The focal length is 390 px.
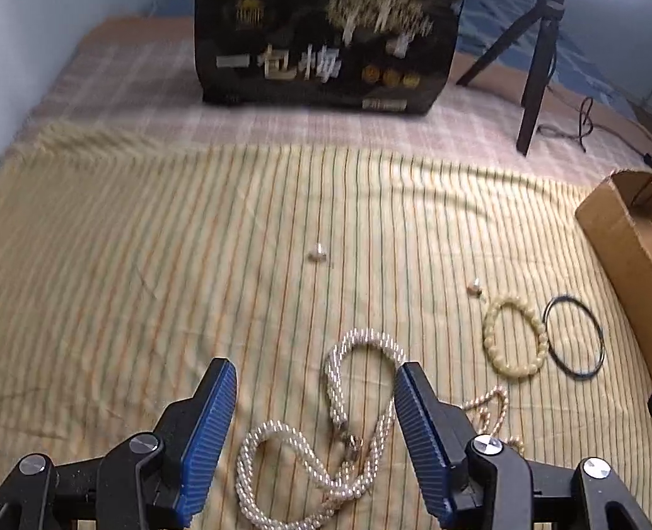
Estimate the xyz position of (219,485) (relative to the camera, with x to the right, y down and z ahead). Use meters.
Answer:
(-0.057, 0.119, 0.180)

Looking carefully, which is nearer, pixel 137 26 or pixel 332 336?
pixel 332 336

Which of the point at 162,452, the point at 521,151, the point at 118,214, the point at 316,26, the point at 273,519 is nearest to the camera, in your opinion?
the point at 162,452

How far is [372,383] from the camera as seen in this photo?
0.23 metres

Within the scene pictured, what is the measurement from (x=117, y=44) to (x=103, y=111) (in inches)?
5.95

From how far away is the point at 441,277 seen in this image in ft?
0.90

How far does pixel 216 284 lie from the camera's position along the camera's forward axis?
0.24 m

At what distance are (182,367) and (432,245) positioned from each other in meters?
0.20

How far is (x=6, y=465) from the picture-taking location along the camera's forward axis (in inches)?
5.98

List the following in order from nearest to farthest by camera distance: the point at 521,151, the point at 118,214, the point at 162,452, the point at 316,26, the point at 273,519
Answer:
the point at 162,452, the point at 273,519, the point at 118,214, the point at 316,26, the point at 521,151

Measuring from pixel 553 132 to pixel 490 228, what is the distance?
9.73 inches

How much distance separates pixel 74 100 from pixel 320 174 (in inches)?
11.03

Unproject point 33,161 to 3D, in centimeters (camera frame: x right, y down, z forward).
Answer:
(-25.4, -9.2, 26.0)

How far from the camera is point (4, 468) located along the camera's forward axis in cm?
15.0

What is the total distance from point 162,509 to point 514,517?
0.07 m

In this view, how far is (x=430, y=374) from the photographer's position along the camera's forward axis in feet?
0.76

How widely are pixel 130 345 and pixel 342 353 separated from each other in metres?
0.13

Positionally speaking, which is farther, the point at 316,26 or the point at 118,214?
the point at 316,26

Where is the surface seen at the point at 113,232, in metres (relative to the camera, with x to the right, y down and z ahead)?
(-0.149, -0.023, 0.244)

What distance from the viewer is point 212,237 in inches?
10.14

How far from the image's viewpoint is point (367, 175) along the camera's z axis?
311 mm

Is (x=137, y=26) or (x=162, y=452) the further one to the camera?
(x=137, y=26)

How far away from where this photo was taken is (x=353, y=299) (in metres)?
0.25
